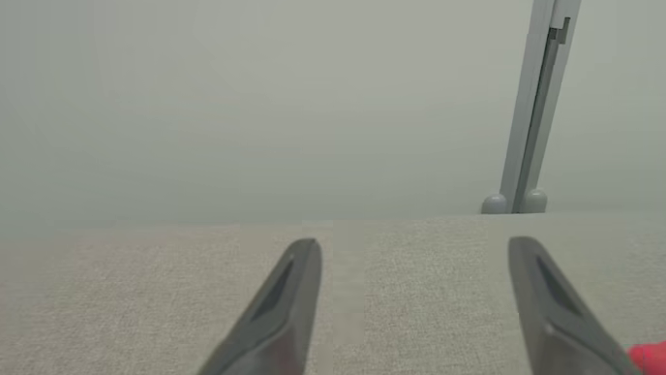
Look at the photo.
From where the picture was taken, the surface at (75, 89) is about 25 inches away.
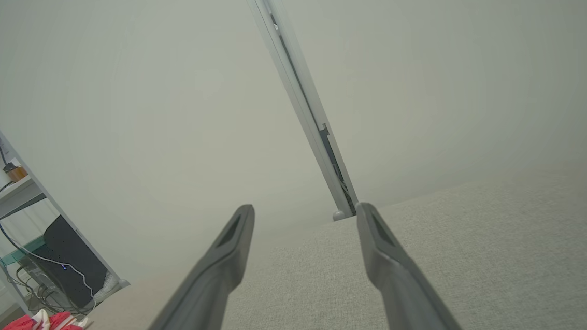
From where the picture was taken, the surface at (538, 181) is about 14 inches away.
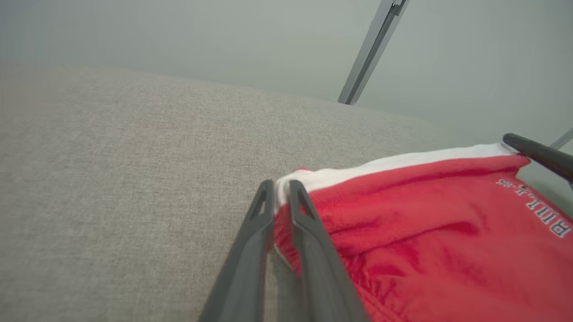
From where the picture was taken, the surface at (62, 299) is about 3 inches away.
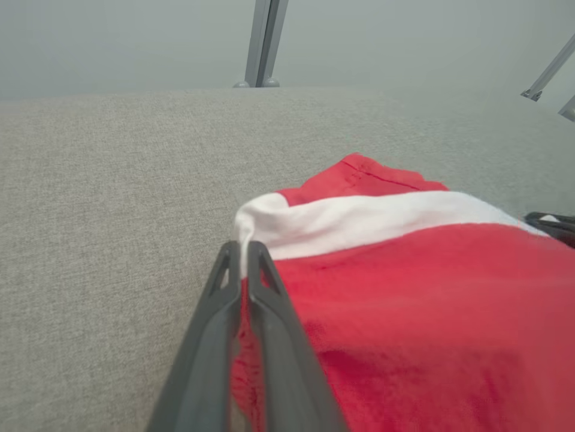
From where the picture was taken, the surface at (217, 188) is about 7 inches away.
